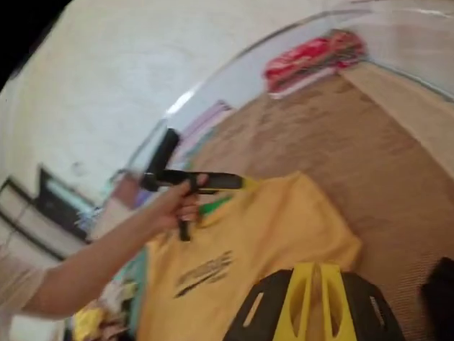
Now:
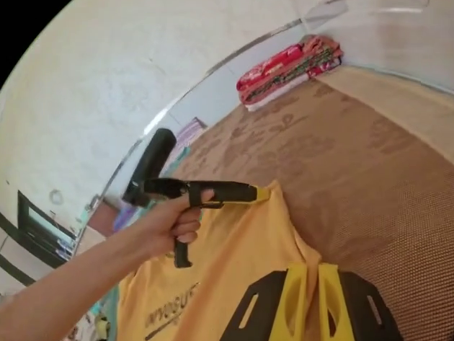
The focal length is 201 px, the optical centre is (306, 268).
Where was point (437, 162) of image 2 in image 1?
[432, 165]
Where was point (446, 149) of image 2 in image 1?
[442, 155]
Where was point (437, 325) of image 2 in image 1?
[411, 284]
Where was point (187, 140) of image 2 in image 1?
[213, 120]
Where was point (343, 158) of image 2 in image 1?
[358, 155]
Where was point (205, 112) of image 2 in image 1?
[232, 94]
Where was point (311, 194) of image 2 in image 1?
[329, 183]
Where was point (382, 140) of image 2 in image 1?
[391, 143]
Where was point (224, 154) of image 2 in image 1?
[252, 139]
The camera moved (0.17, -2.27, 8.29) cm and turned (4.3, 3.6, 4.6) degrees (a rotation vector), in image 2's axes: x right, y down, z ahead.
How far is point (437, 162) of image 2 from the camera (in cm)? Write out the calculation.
Same point in image 1: (432, 165)
Lens distortion: too large to triangulate
Depth ≈ 22.3 cm
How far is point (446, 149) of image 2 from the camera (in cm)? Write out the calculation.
Same point in image 1: (442, 155)
Lens distortion: too large to triangulate
Depth ≈ 22.4 cm
